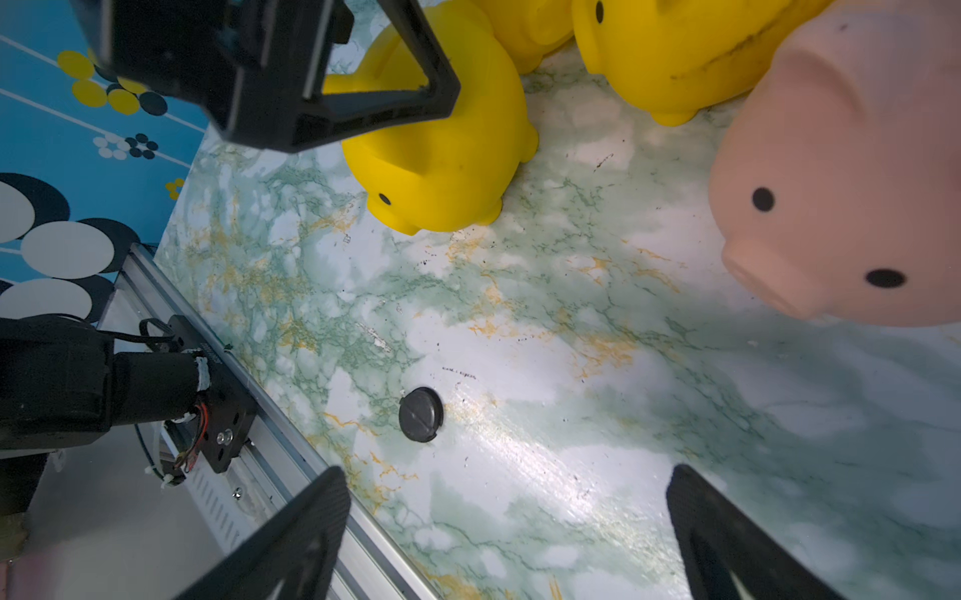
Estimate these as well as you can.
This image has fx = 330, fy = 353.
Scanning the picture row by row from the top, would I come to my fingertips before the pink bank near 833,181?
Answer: No
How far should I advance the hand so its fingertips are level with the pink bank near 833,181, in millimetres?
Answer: 35 mm
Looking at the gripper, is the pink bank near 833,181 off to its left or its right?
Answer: Right
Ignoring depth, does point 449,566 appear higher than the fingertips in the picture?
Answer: No
